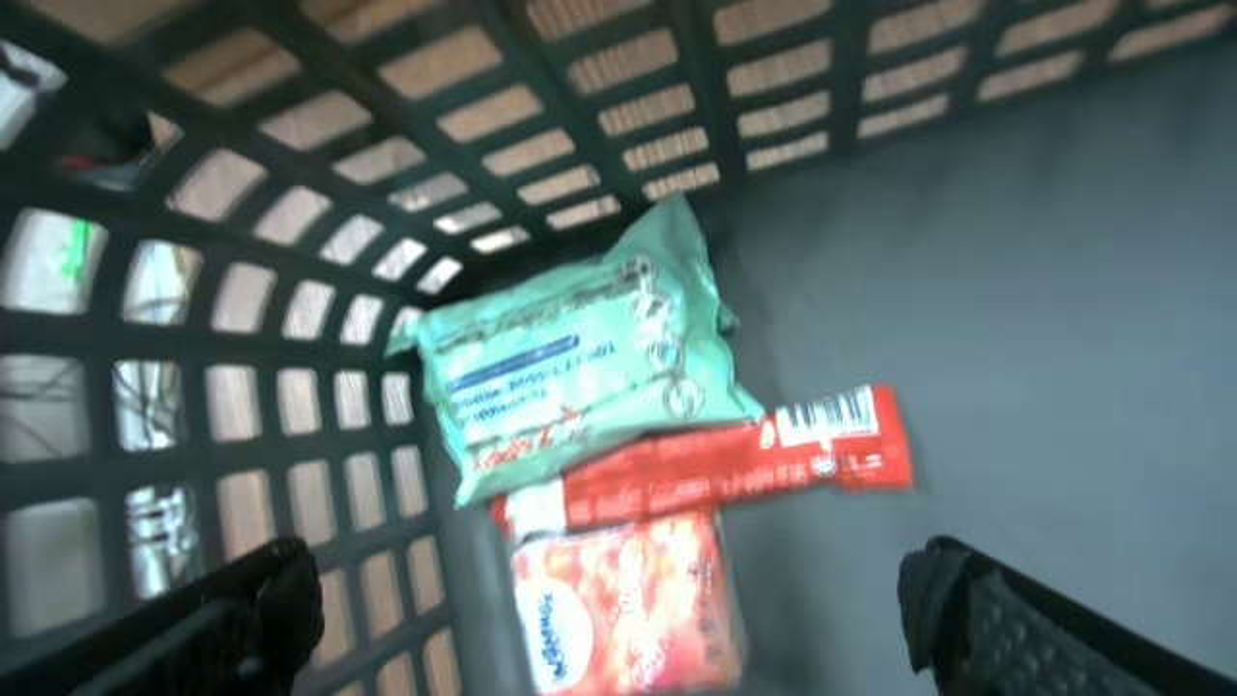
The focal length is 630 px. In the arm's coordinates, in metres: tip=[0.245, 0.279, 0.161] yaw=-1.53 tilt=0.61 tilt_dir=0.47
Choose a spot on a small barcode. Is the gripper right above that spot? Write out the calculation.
Small barcode: pixel (839, 416)
Spot straight below the gripper: (719, 481)
Offset right in the image ≈ 0.040 m
Offset up in the image ≈ 0.022 m
Image right, in the arm's axes = (cos(yaw), sin(yaw)) = (cos(-1.53), sin(-1.53)) = (0.041, -0.999)
Image up, in the arm's axes = (-sin(yaw), cos(yaw)) = (0.999, 0.041)
Move = offset right × image right + offset up × image up = 0.040 × (0.041, -0.999) + 0.022 × (0.999, 0.041) = (0.024, -0.039) m
New position = tip + move = (0.245, 0.279) + (0.024, -0.039) = (0.269, 0.240) m
Length of the move = √(0.024² + (-0.039)²) = 0.046 m
Lined up (within 0.02 m)? 0.046 ≥ 0.02, so no
